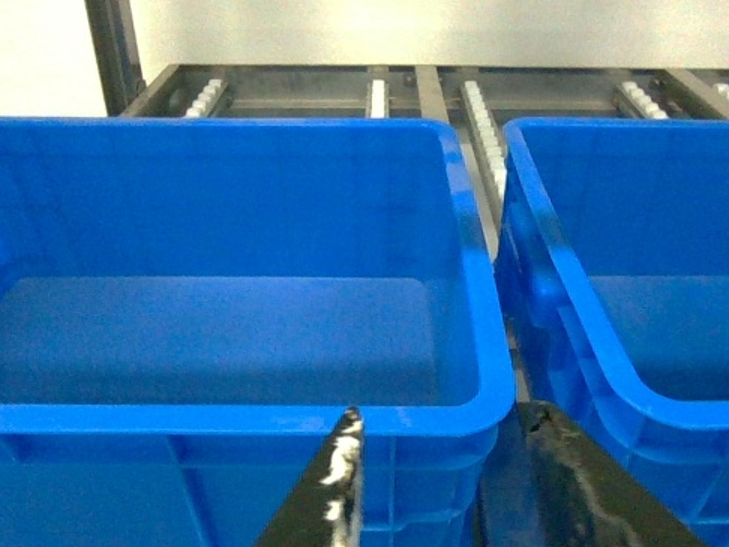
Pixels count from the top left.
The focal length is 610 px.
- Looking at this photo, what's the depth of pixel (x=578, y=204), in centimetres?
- Looks like 52.2 centimetres.
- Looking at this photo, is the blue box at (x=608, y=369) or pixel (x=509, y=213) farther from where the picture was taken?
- Pixel (x=509, y=213) lies farther out.
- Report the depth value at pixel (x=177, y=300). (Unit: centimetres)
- 55.3 centimetres, roughly.
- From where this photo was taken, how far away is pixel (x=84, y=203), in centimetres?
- Around 53.5 centimetres.
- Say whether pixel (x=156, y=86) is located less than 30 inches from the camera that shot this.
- no
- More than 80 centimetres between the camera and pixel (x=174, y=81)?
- yes
